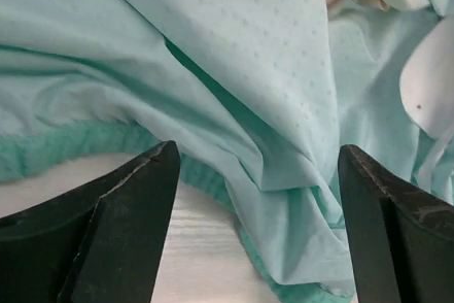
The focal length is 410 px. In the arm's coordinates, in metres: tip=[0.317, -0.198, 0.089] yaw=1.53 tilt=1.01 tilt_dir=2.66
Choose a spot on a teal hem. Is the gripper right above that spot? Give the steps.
Teal hem: pixel (5, 159)
Going straight down, the gripper lands at: (216, 144)
Error right in the picture ≈ -0.079 m
Error up in the picture ≈ -0.004 m
Picture right, in the arm's axes = (cos(yaw), sin(yaw)) = (cos(1.53), sin(1.53)) = (0.041, 0.999)
Picture up, in the arm's axes = (-sin(yaw), cos(yaw)) = (-0.999, 0.041)
Move = error right × picture right + error up × picture up = -0.079 × (0.041, 0.999) + (-0.004) × (-0.999, 0.041) = (0.001, -0.079) m
Target = tip + move = (0.317, -0.198) + (0.001, -0.079) = (0.318, -0.277) m
Length of the move = √(0.001² + (-0.079)²) = 0.079 m
Lined up (within 0.02 m)? 0.079 ≥ 0.02, so no
